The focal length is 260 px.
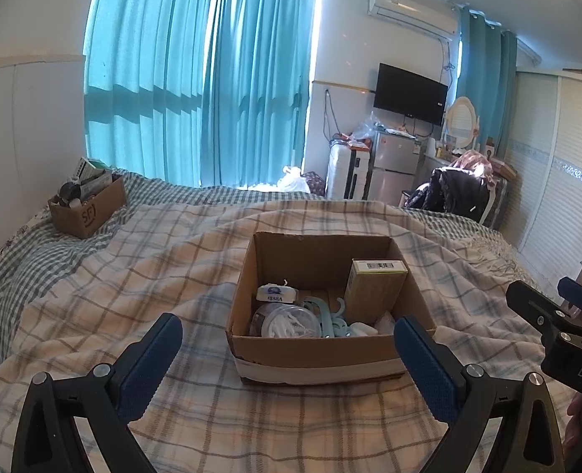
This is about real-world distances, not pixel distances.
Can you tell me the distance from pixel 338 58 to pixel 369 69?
31.5cm

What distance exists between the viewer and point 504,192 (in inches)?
82.12

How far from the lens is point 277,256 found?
401 mm

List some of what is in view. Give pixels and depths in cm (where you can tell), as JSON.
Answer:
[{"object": "wood-patterned carton", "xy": [375, 291], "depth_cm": 33.0}, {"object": "suitcase", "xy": [347, 172], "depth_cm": 205.1}, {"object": "black jacket", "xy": [456, 191], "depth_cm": 134.3}, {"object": "open cardboard box", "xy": [318, 354], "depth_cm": 23.6}, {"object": "clear round tub", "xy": [285, 320]}, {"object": "small fridge", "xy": [396, 162], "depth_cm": 210.8}]

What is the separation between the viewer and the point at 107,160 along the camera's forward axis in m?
0.927

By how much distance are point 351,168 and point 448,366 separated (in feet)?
6.877

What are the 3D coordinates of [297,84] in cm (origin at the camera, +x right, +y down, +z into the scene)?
(6.3, -142.4, 211.2)

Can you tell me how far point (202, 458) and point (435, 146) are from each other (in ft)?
9.089

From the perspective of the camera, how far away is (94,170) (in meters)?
0.542

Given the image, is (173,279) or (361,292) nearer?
(361,292)

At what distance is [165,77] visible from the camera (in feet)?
4.145

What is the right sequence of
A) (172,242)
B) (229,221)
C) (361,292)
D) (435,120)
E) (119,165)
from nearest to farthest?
1. (361,292)
2. (172,242)
3. (229,221)
4. (119,165)
5. (435,120)

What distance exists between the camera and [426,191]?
1.457 m

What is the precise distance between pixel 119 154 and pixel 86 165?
58.7 cm

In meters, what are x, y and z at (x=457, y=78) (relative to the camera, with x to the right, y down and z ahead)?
(1.770, -1.695, 1.936)

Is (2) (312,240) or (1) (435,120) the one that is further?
(1) (435,120)

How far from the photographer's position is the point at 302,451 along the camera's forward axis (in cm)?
20.3

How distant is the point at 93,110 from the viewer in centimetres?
73.5
